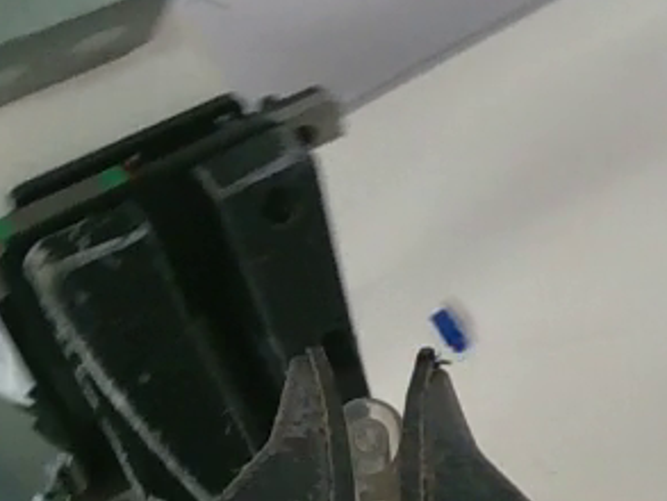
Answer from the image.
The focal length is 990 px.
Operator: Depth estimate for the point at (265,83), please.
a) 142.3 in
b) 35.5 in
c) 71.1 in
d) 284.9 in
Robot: b
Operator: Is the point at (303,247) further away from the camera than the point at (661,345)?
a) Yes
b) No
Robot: b
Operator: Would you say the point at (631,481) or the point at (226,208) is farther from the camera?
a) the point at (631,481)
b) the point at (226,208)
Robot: a
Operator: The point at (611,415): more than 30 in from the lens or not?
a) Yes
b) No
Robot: b
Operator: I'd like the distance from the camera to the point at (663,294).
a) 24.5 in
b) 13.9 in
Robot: a
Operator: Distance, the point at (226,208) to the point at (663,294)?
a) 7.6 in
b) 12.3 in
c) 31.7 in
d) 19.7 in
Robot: d
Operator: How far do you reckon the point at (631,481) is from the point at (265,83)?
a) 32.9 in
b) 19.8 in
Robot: b
